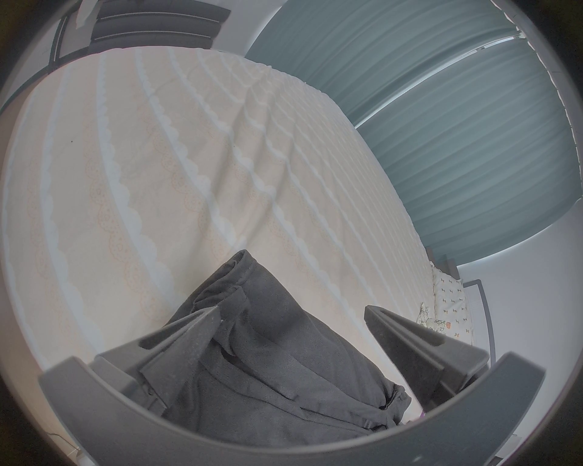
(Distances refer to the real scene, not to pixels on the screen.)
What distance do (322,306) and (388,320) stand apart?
0.140 m

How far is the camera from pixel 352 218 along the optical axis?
0.339m

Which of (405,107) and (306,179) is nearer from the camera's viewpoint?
(306,179)

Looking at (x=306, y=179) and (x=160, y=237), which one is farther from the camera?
(x=306, y=179)

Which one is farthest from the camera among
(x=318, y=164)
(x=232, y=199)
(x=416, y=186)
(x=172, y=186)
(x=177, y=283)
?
(x=416, y=186)

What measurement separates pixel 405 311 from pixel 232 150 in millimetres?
595

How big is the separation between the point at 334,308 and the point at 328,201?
192 mm

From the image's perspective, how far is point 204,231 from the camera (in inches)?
5.42

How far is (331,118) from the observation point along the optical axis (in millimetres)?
608

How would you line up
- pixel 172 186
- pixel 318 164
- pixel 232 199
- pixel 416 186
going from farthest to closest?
pixel 416 186 > pixel 318 164 > pixel 232 199 > pixel 172 186

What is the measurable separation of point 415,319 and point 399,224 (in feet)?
1.414

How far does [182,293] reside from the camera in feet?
0.355

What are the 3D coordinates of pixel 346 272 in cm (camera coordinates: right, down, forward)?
(9.3, 6.6, 25.4)

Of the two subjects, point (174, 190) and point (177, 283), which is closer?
point (177, 283)

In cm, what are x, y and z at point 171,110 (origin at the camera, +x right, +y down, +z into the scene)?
(-16.6, -17.1, 14.9)

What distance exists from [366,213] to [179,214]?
1.381 feet

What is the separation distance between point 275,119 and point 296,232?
10.21 inches

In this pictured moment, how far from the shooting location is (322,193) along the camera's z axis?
292 mm

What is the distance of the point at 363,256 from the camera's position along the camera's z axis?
313 millimetres

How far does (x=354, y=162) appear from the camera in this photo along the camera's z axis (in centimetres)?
53.0

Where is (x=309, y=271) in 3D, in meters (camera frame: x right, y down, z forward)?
(0.024, 0.051, 0.204)

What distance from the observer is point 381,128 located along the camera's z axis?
105.8cm

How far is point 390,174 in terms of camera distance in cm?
122.7
